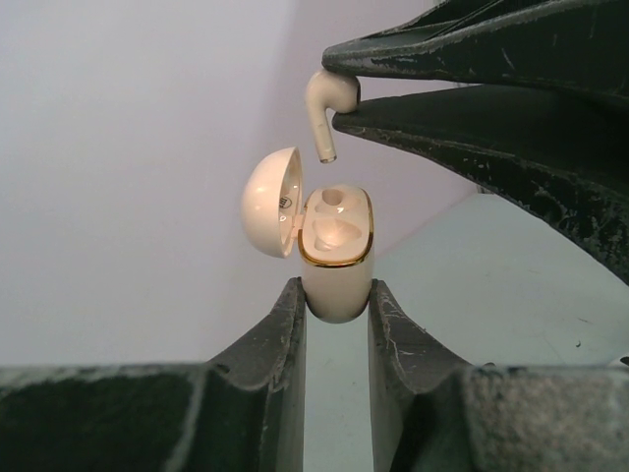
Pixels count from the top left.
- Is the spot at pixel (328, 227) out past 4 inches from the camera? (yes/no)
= Yes
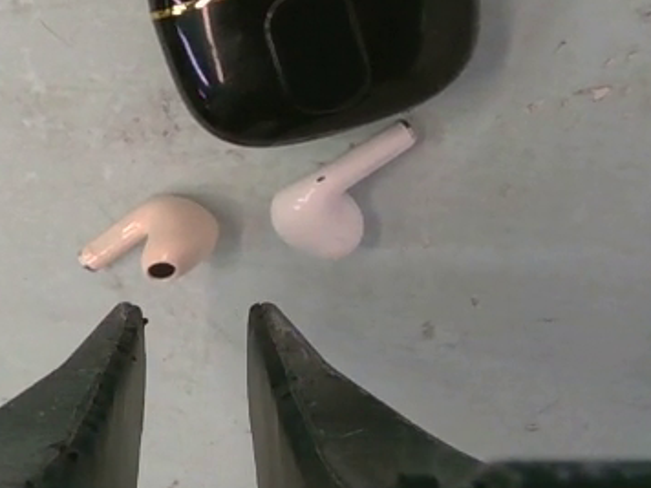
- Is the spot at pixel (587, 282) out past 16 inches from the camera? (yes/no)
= No
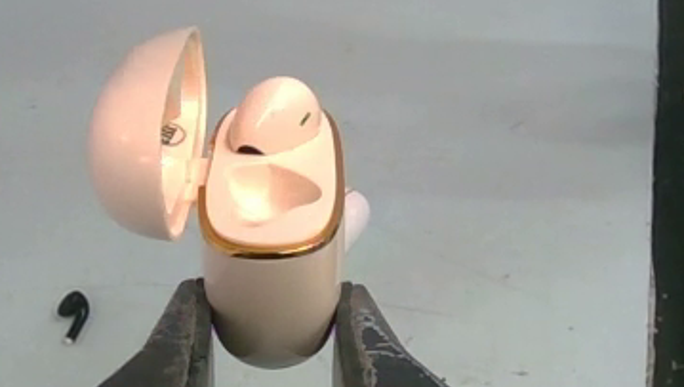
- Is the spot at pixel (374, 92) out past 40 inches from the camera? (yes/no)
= No
